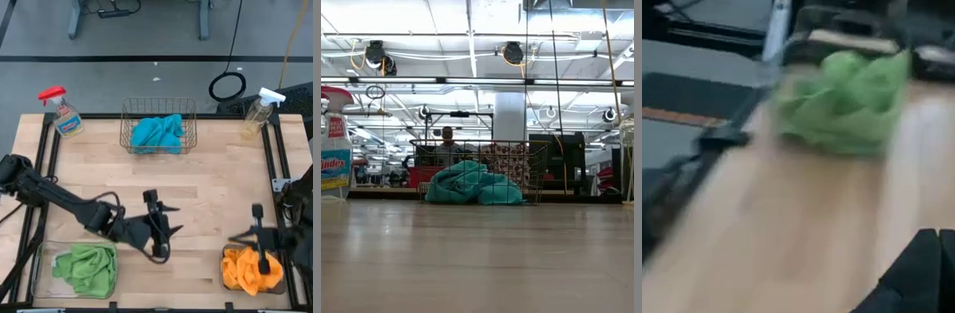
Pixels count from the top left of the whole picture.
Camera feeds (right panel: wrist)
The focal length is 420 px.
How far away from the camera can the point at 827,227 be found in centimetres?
40.4

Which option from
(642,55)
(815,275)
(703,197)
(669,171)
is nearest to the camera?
(815,275)

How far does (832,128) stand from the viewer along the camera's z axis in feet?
1.609

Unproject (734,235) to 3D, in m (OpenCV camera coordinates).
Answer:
(-0.055, 0.071, 0.398)

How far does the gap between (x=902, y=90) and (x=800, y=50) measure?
0.300 m

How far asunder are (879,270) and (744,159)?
0.700 feet

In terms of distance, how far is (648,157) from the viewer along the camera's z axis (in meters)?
1.988

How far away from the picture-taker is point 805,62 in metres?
0.729

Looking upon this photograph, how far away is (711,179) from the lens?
46.9cm

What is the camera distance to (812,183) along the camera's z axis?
46.3 centimetres

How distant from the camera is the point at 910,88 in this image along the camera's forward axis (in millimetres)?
678

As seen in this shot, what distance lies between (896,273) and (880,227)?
337mm

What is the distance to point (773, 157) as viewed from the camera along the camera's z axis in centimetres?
50.2

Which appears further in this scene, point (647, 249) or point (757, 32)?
point (757, 32)

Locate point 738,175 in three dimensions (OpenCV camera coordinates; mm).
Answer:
(-61, 20, 473)

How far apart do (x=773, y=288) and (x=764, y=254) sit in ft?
0.130

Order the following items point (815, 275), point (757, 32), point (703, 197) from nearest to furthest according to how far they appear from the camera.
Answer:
point (815, 275), point (703, 197), point (757, 32)

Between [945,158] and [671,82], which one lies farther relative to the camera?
[671,82]

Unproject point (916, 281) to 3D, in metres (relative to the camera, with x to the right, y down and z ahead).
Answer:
(0.020, 0.022, 0.070)

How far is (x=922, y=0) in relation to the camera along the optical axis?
25.4 centimetres

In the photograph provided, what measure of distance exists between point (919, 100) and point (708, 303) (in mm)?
445

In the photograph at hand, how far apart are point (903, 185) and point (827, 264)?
0.473 feet
